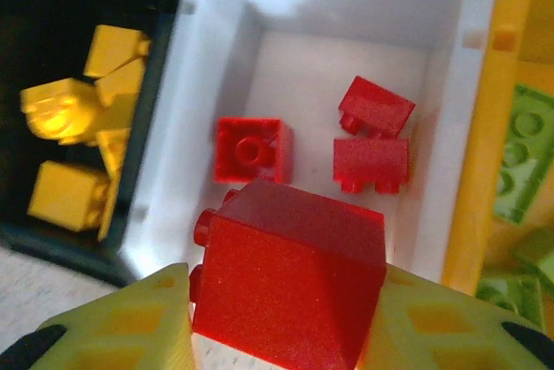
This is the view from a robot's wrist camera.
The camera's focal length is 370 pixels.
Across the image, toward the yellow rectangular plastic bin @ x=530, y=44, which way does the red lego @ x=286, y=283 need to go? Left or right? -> right
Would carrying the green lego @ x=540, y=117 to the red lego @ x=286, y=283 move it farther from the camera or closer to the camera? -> closer
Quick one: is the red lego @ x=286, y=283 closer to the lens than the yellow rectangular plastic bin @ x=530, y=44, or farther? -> closer
